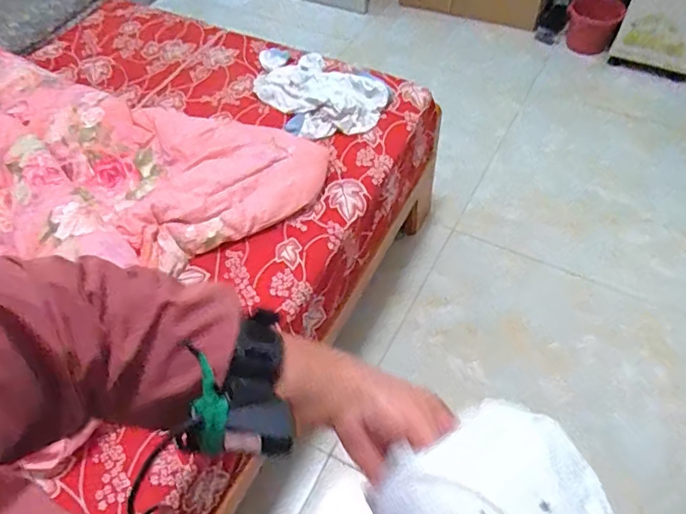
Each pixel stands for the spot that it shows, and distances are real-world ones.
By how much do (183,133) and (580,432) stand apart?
48.31 inches

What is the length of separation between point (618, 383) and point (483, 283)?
0.449 metres

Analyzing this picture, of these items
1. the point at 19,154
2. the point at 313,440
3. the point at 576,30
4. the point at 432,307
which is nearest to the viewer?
the point at 19,154

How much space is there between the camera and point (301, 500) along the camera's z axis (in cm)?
132.9

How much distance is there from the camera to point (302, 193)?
1.197 m

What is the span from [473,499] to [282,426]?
0.428 ft

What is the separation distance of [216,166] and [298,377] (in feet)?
2.737

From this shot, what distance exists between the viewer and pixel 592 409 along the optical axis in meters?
1.478

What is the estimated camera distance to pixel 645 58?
2.301m

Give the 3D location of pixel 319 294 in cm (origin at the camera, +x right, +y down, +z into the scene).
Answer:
(-5.0, 7.9, 117.7)

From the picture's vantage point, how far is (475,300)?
5.292ft

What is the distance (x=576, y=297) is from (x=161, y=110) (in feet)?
4.080

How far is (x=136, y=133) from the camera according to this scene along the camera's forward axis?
1.251m

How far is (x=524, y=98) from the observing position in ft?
7.446

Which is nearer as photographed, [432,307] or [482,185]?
[432,307]

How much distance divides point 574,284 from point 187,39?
1383 millimetres

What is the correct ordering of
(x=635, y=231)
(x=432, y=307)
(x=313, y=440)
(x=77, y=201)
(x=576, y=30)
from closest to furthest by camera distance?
(x=77, y=201)
(x=313, y=440)
(x=432, y=307)
(x=635, y=231)
(x=576, y=30)

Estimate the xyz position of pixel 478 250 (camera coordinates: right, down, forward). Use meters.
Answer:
(0.417, -0.021, 1.698)

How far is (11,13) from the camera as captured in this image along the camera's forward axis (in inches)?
66.90

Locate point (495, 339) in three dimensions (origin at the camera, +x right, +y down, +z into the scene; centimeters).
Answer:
(43.3, 23.6, 157.6)

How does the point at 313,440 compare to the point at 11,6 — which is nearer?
the point at 313,440

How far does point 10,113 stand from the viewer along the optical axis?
52.26 inches

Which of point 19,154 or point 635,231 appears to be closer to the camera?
point 19,154
